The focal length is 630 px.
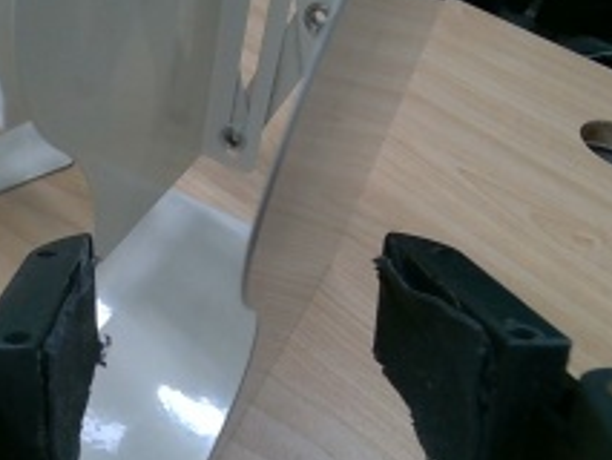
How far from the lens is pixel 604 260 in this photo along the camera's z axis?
29.9 cm

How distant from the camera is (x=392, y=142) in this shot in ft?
1.074

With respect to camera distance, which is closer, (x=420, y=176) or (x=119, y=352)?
(x=119, y=352)

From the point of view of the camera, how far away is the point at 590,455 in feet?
0.226

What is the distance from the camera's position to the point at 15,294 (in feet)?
0.250

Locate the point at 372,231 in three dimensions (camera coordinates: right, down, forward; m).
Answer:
(0.026, 0.001, 0.276)

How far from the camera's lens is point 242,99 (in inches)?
9.15

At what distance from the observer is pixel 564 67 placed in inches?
16.94

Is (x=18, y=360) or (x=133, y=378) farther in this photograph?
(x=133, y=378)

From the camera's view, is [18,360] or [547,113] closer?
[18,360]

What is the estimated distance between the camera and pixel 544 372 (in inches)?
2.98

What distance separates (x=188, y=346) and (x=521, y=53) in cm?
32.0

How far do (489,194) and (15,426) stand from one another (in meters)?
0.278

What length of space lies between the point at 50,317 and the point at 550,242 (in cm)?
26.4

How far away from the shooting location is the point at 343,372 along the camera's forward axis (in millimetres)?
221

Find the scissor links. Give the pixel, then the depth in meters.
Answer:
[283,21], 0.209 meters

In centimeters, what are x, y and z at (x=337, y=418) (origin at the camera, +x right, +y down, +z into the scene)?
(0.9, 6.1, 20.7)
